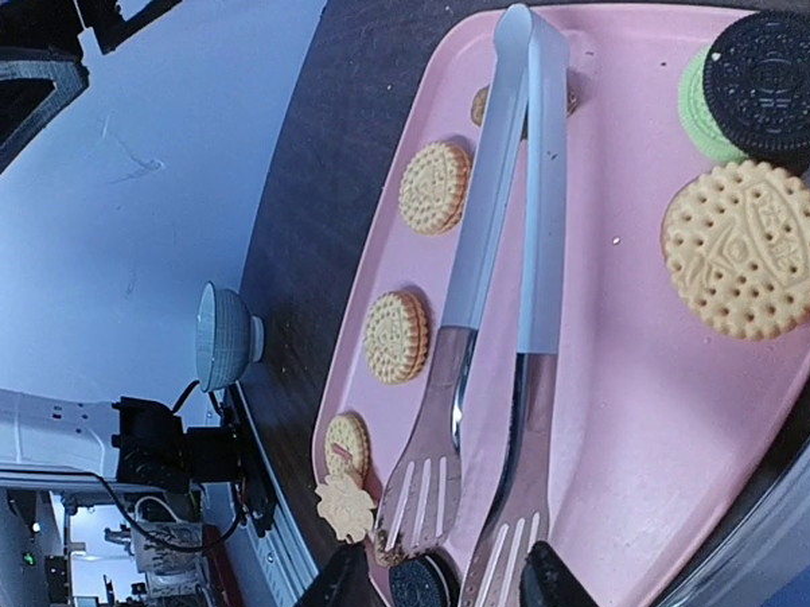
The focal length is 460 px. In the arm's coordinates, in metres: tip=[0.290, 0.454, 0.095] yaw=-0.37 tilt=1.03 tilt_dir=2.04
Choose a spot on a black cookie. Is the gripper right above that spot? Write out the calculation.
Black cookie: at (778, 73)
Where the gripper would land: (618, 505)
Error right in the picture ≈ 0.080 m
Error up in the picture ≈ 0.115 m
Picture right, in the arm's axes = (cos(yaw), sin(yaw)) = (cos(-0.37), sin(-0.37)) = (0.932, -0.362)
Picture up, in the arm's axes = (-sin(yaw), cos(yaw)) = (0.362, 0.932)
Move = error right × picture right + error up × picture up = 0.080 × (0.932, -0.362) + 0.115 × (0.362, 0.932) = (0.116, 0.078) m
Goal = tip + move = (0.290, 0.454) + (0.116, 0.078) = (0.406, 0.532) m
Length of the move = √(0.116² + 0.078²) = 0.140 m
Lined up (within 0.02 m)? 0.140 ≥ 0.02, so no
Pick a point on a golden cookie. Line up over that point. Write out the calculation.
Golden cookie: at (748, 245)
Where the gripper would land: (618, 505)
Error right in the picture ≈ 0.056 m
Error up in the picture ≈ 0.072 m
Picture right, in the arm's axes = (cos(yaw), sin(yaw)) = (cos(-0.37), sin(-0.37)) = (0.932, -0.362)
Picture up, in the arm's axes = (-sin(yaw), cos(yaw)) = (0.362, 0.932)
Move = error right × picture right + error up × picture up = 0.056 × (0.932, -0.362) + 0.072 × (0.362, 0.932) = (0.078, 0.047) m
Goal = tip + move = (0.290, 0.454) + (0.078, 0.047) = (0.368, 0.501) m
Length of the move = √(0.078² + 0.047²) = 0.091 m
Lined up already (within 0.02 m)? 0.091 ≥ 0.02, so no
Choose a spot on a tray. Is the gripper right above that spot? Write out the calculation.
Tray: at (668, 416)
Where the gripper would land: (618, 505)
Error right in the picture ≈ 0.019 m
Error up in the picture ≈ 0.030 m
Picture right, in the arm's axes = (cos(yaw), sin(yaw)) = (cos(-0.37), sin(-0.37)) = (0.932, -0.362)
Picture up, in the arm's axes = (-sin(yaw), cos(yaw)) = (0.362, 0.932)
Move = error right × picture right + error up × picture up = 0.019 × (0.932, -0.362) + 0.030 × (0.362, 0.932) = (0.029, 0.021) m
Goal = tip + move = (0.290, 0.454) + (0.029, 0.021) = (0.319, 0.475) m
Length of the move = √(0.029² + 0.021²) = 0.036 m
Lined up (within 0.02 m)? 0.036 ≥ 0.02, so no
